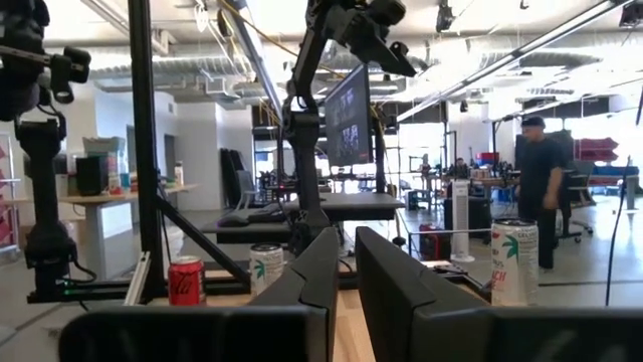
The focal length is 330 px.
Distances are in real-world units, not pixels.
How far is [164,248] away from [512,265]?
0.716 m

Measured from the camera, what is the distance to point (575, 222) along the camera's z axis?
463.3 cm

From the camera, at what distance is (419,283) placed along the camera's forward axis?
67mm

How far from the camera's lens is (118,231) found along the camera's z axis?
3157 mm

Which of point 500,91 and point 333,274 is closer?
point 333,274

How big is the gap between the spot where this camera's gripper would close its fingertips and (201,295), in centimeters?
56.4

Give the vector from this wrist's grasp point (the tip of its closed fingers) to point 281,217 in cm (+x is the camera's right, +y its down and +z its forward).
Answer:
(-16.6, 12.8, 127.0)

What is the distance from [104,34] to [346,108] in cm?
416.4

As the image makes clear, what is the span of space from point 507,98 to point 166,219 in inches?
229.18

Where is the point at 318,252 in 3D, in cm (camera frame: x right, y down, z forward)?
(0.0, 1.8, 8.4)

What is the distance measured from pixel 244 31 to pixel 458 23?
2.584m

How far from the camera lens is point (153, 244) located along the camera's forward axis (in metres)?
0.719

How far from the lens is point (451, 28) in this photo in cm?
410.1

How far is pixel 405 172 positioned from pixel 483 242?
153.6 centimetres

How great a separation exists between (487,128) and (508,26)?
169.7cm

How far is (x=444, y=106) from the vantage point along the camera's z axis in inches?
206.10

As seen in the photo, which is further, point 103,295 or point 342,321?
point 103,295

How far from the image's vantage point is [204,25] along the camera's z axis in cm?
388.3

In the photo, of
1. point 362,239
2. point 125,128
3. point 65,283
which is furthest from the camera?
point 125,128

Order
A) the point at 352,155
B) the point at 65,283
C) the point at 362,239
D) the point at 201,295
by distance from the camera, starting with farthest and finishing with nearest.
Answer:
the point at 352,155
the point at 65,283
the point at 201,295
the point at 362,239

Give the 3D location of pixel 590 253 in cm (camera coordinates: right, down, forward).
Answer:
(328.6, 85.7, 390.1)

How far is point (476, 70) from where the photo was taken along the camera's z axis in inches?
182.04

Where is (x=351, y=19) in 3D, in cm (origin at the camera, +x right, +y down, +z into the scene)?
(5.2, -26.1, 51.8)

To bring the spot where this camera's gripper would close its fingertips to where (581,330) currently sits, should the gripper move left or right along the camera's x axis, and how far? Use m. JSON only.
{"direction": "right", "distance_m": 0.018}

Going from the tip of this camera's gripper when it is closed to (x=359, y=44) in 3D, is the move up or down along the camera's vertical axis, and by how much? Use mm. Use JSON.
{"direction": "up", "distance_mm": 248}

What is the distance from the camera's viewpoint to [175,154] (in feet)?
17.334

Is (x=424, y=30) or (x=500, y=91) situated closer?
(x=424, y=30)
